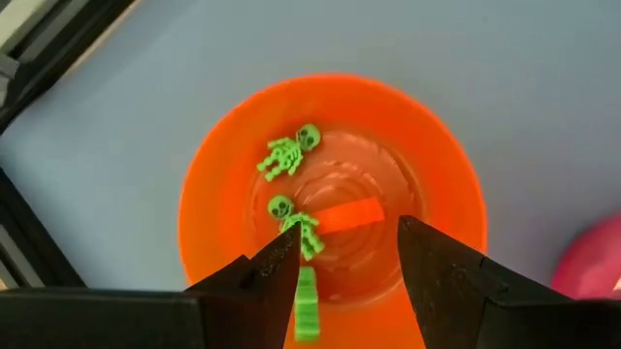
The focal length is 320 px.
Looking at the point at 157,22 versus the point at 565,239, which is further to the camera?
the point at 157,22

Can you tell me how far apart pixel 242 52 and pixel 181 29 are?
0.126ft

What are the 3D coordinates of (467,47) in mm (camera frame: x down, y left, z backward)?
(-64, -75, -153)

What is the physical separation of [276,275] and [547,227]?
0.468 feet

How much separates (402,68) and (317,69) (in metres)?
0.043

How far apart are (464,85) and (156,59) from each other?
0.166 meters

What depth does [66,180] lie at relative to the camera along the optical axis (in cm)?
18.5

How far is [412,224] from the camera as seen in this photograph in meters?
0.097

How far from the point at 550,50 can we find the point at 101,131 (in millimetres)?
241

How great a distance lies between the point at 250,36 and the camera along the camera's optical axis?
16.9cm

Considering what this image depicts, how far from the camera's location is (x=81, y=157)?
0.602 ft

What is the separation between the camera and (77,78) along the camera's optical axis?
0.184 m

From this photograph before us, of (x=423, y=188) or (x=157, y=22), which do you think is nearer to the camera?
(x=423, y=188)

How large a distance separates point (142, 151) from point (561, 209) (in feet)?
0.717

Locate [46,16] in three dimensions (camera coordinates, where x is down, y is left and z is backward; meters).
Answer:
(-0.087, 0.144, -0.168)

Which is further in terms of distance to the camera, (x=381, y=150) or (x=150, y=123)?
(x=150, y=123)

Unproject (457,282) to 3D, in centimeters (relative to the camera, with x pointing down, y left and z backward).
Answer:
(2.3, -3.1, -6.7)

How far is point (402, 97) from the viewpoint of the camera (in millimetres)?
112

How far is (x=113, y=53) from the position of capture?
0.181 meters

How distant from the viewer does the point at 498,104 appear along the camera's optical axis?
0.151 meters

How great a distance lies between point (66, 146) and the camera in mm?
185
